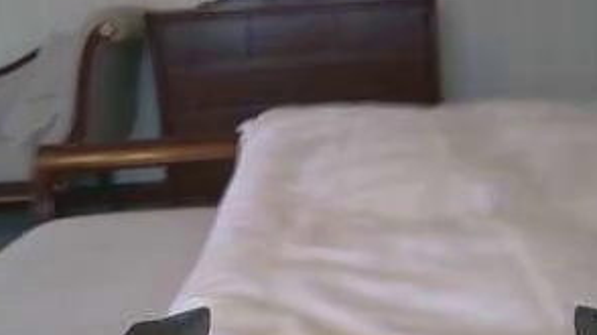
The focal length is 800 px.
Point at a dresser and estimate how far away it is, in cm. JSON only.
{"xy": [232, 59], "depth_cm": 317.7}
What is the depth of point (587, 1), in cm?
366.9
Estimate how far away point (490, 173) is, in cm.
99.5
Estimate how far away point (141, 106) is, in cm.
361.3
